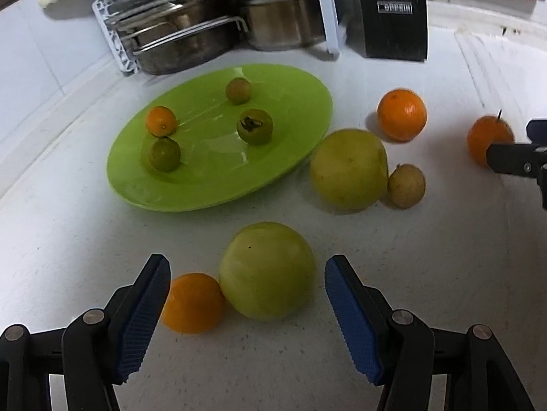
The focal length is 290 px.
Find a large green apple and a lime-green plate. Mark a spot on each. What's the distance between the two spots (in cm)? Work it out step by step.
Large green apple: at (267, 265), depth ≈ 12.5 cm
Lime-green plate: at (219, 168), depth ≈ 23.5 cm
Offset across the image ≈ 5.7 cm
Depth offset = 23.5 − 12.5 = 11.0 cm
Straight-line distance = √(offset across the image² + depth offset²) = √(5.7² + 11.0²) = 12.4 cm
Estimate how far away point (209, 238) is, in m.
0.20
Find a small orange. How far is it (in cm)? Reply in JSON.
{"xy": [402, 114], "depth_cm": 19.3}
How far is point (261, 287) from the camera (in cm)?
12.3
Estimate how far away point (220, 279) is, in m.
0.14
